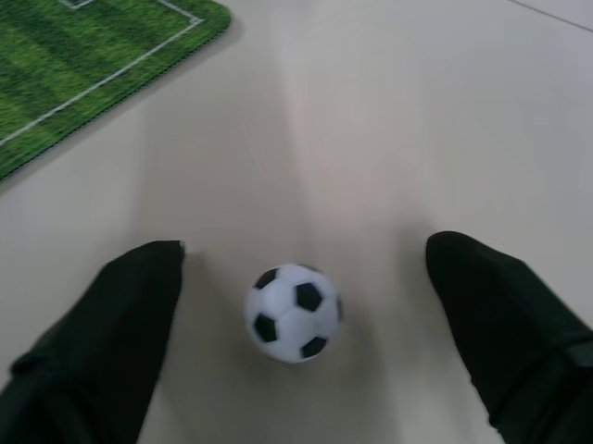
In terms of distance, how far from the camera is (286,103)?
0.423 ft

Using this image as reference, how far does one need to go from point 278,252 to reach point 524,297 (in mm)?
60

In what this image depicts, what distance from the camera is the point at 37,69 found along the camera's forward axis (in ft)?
0.406

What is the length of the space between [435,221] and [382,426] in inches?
2.31

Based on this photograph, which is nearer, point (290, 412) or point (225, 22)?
point (290, 412)

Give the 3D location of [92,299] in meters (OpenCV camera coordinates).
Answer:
(-0.035, 0.014, 0.064)

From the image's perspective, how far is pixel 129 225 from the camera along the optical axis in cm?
10.4

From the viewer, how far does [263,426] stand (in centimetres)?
8.2

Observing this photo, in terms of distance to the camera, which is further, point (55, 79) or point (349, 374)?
point (55, 79)

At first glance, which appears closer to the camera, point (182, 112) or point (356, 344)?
point (356, 344)

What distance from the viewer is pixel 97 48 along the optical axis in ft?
0.427

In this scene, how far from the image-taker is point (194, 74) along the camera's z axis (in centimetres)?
13.3

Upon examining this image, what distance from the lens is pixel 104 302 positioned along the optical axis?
64 millimetres

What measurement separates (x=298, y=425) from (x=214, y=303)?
0.117 ft

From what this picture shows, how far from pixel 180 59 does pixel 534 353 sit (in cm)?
13.5

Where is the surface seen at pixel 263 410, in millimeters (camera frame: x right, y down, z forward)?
(-6, 44, 84)

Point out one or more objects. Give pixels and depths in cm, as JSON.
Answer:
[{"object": "soccer ball", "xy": [294, 312], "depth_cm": 7.9}]

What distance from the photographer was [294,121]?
0.411 ft
